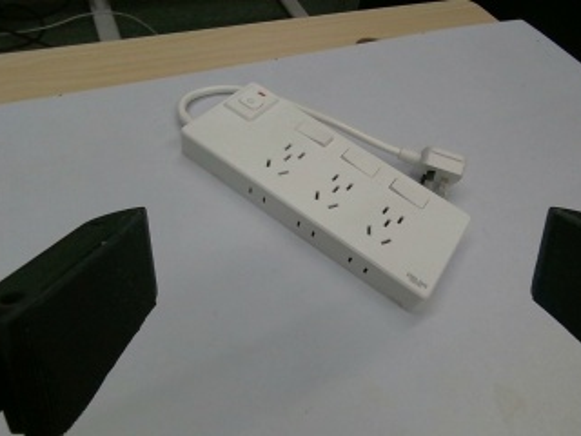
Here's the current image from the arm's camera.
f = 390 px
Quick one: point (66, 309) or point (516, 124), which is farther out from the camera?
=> point (516, 124)
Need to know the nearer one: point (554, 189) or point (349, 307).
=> point (349, 307)
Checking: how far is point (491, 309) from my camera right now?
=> 10.4 inches
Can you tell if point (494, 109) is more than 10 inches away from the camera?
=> yes
